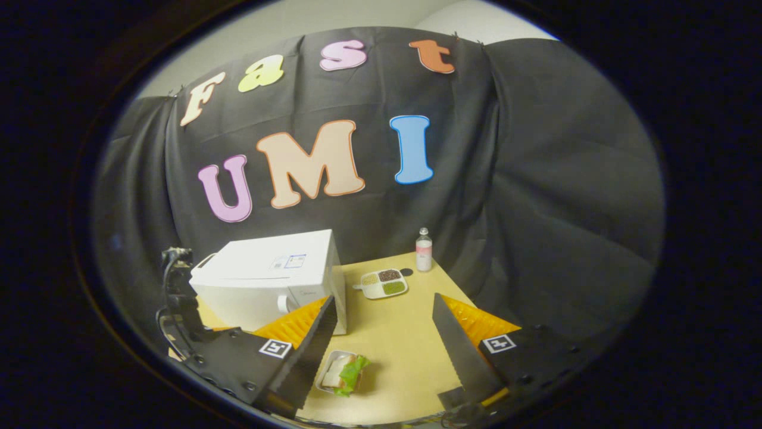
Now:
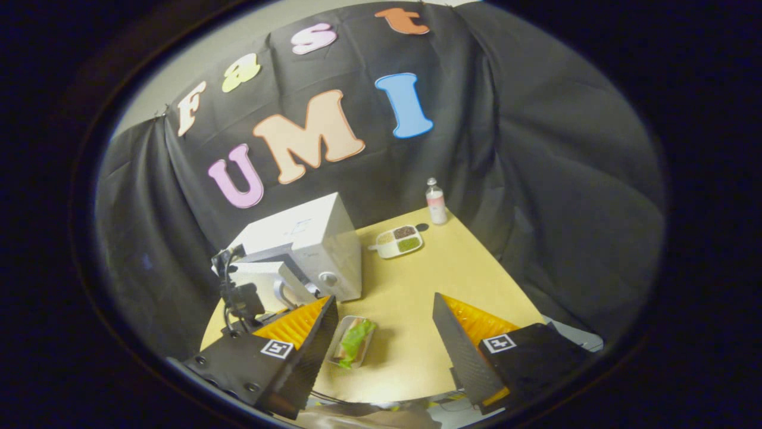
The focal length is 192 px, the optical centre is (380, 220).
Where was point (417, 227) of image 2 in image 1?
[401, 272]
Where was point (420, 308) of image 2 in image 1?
[404, 347]
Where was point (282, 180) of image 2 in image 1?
[275, 203]
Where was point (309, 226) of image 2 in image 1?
[305, 263]
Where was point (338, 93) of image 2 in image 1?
[352, 124]
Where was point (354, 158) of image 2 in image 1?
[352, 196]
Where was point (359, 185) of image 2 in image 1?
[352, 224]
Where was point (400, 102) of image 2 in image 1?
[408, 146]
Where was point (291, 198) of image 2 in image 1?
[280, 223]
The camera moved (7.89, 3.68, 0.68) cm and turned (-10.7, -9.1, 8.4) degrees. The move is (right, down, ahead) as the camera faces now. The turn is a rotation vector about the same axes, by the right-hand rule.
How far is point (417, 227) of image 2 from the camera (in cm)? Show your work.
Match in image 1: (401, 272)
Lens distortion: too large to triangulate
Estimated depth ≈ 73.0 cm
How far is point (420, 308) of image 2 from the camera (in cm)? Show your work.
Match in image 1: (404, 347)
Lens distortion: too large to triangulate
Estimated depth ≈ 41.7 cm
